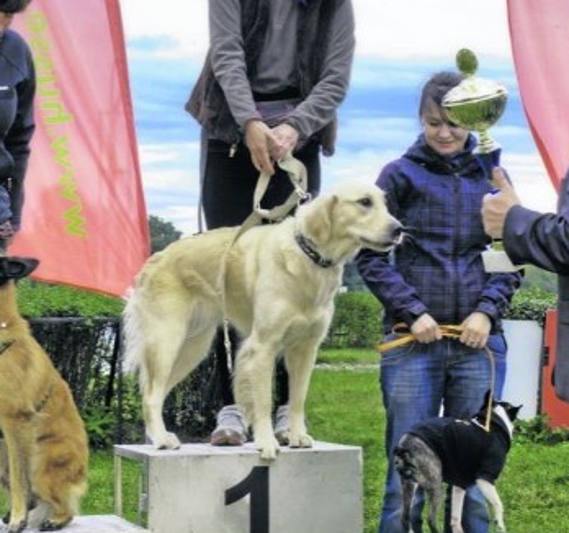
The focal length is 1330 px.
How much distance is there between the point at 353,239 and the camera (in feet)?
15.3

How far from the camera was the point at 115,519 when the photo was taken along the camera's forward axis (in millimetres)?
4877

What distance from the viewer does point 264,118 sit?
5.13 meters

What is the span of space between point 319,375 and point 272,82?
12.8 meters

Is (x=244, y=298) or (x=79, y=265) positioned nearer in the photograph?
(x=244, y=298)

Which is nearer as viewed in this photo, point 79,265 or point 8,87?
point 8,87

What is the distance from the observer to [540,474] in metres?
9.00

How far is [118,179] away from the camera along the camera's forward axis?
10382mm

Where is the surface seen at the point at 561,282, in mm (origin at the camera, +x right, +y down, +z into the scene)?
(804, 45, 3883)

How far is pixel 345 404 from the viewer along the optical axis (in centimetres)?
1395

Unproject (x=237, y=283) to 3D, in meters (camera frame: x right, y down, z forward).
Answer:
(-0.17, 0.06, 4.88)

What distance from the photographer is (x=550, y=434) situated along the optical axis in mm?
11166

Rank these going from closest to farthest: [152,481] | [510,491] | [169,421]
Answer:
[152,481] < [510,491] < [169,421]

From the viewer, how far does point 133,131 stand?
34.4 ft

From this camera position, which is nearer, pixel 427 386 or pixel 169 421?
pixel 427 386

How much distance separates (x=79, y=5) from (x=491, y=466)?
6.45 meters

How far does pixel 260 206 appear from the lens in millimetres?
5119

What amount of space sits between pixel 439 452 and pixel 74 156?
6033mm

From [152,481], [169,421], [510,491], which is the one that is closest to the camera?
[152,481]

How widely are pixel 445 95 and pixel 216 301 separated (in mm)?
1140

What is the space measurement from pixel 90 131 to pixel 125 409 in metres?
2.16

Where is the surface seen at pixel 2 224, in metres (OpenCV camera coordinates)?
(-0.99, -0.15, 4.65)

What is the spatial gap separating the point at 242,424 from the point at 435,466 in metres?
0.77
